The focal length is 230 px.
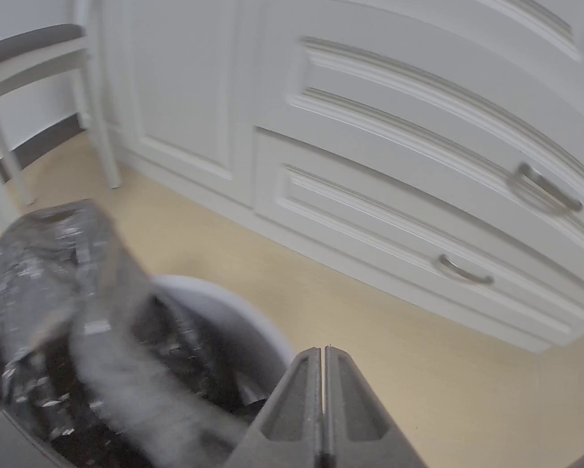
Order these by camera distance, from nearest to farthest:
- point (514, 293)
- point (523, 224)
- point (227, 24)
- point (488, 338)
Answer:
point (523, 224), point (227, 24), point (514, 293), point (488, 338)

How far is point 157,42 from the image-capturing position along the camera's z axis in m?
0.310

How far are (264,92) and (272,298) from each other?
0.348 metres

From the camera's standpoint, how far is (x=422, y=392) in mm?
328

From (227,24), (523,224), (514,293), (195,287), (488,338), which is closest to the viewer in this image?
(195,287)

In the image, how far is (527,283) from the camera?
10.63 inches

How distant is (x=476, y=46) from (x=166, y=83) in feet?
1.574

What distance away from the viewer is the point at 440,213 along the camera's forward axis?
28.2 cm

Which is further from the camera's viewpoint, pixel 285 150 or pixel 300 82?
pixel 285 150

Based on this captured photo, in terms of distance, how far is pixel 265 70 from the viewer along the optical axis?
0.875ft

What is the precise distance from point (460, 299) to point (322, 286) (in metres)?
0.276

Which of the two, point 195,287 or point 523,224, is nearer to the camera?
point 195,287

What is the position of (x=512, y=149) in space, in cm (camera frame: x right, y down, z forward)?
(24.2, -9.5, 17.8)

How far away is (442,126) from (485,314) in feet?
1.306

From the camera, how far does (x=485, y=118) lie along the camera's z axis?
0.179 meters

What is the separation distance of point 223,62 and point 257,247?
35.8cm

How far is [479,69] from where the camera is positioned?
0.153 metres

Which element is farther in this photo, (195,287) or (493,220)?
(493,220)

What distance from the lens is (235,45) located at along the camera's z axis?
0.872 feet

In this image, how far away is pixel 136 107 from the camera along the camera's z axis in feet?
1.450

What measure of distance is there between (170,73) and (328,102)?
30.6cm

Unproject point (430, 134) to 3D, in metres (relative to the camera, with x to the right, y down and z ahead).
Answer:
(0.157, -0.114, 0.224)

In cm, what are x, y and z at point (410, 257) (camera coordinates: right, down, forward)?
(20.1, 4.1, 36.0)
